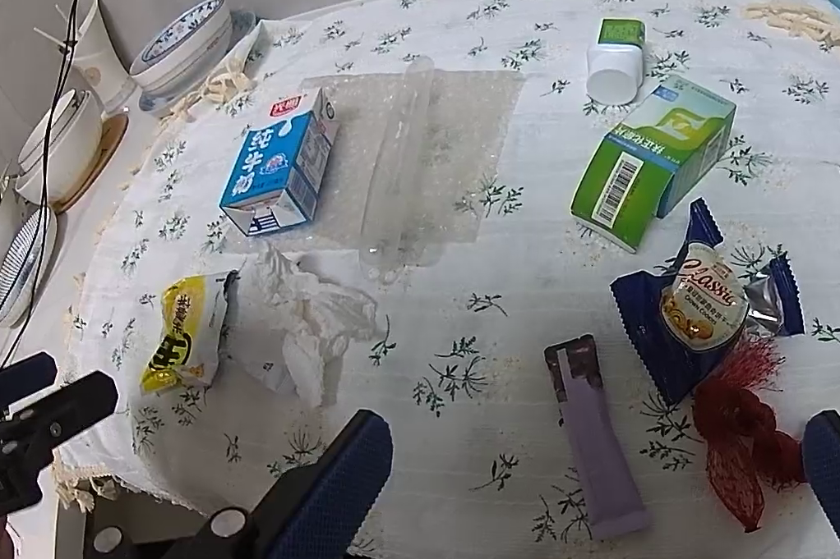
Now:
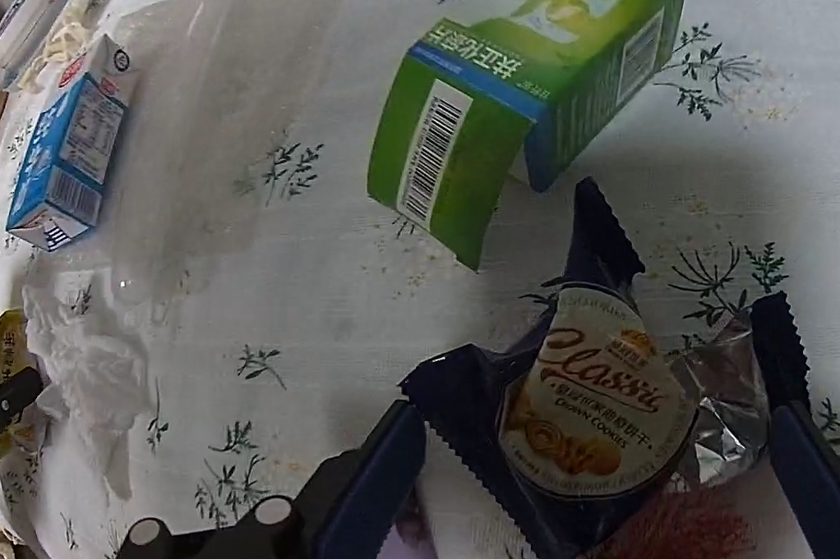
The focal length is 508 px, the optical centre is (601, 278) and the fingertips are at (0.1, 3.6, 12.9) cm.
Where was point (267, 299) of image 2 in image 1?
[490, 268]
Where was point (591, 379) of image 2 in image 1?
[703, 284]
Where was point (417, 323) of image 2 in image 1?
[596, 279]
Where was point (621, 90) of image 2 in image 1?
[702, 169]
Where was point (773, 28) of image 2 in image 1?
[779, 137]
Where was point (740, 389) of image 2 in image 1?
[768, 305]
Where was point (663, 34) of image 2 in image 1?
[722, 141]
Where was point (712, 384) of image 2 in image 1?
[752, 304]
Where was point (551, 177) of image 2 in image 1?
[668, 210]
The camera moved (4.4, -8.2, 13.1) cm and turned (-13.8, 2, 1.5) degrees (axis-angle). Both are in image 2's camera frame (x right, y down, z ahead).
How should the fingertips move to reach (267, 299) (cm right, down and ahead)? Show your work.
In image 1: (490, 268)
Lens distortion: too large to triangulate
Estimated depth ~ 15.4 cm
Right of the camera ~ -12.0 cm
Down from the camera ~ 0.8 cm
From the fingertips = (right, down, depth) - fingertips = (-12.0, 0.8, 15.4) - (0.1, 3.6, 12.9) = (-12.1, -2.8, 2.5) cm
Between the fingers? no
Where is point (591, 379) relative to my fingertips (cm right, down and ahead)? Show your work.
In image 1: (703, 284)
Lens distortion: small
With the camera's turn undone = (703, 284) rotated by (13.8, -2, -1.5) degrees = (686, 157)
Disparity in y = 157 - 379 = -222 px
Pixels from centre = 157 - 278 = -121 px
Depth = (focal length * move down - pixels from centre * move ahead) / disparity = (508 * (-8.2) - (-121) * 13.1) / (-222) = (-4165.6 - (-1585.1)) / (-222) = -2580.5 / (-222) = 11.6 cm
Right of the camera = (x - centre x) * depth / focal length = (591 - 601) * 11.6 / 508 = -0.2 cm
Down from the camera = (y - centre y) * depth / focal length = (379 - 278) * 11.6 / 508 = 2.3 cm
From the fingertips = (right, down, depth) - fingertips = (-0.2, 2.3, 11.6) - (0.1, 3.6, 12.9) = (-0.3, -1.3, -1.3) cm
Between the fingers? maybe
